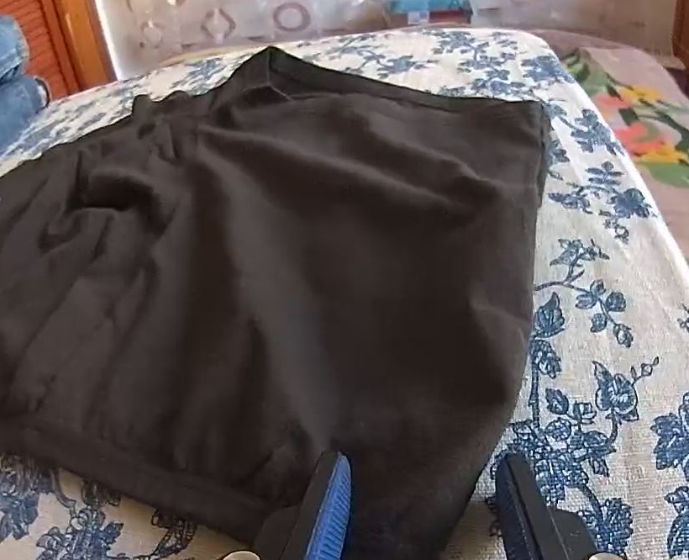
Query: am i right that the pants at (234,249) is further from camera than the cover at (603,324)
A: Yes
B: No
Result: A
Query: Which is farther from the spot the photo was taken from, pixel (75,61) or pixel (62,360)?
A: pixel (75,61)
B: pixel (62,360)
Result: A
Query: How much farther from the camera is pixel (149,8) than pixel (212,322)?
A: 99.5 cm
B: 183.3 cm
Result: B
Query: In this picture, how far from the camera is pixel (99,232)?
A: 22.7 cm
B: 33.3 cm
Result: A
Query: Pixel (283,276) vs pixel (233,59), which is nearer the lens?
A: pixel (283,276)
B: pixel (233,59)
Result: A
